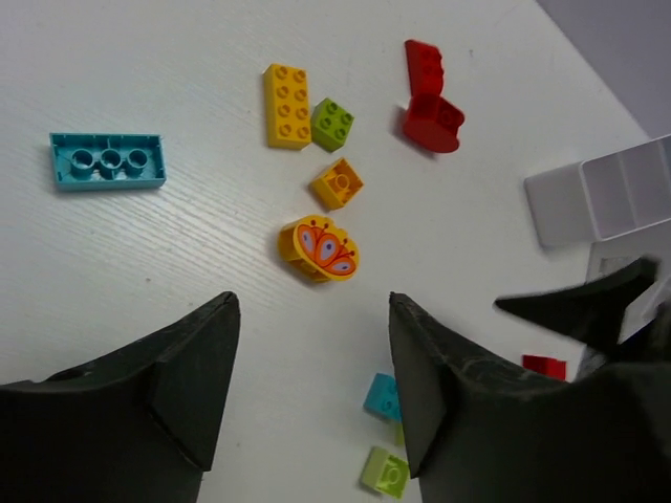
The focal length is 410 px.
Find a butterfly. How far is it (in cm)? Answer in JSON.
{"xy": [320, 245], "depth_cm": 32.2}
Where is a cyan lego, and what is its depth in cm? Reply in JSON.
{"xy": [89, 161], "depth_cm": 26.2}
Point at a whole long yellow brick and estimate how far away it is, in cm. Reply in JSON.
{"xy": [285, 83], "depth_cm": 33.4}
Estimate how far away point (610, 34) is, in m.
0.58
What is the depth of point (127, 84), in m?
0.29
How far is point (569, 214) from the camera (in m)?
0.48
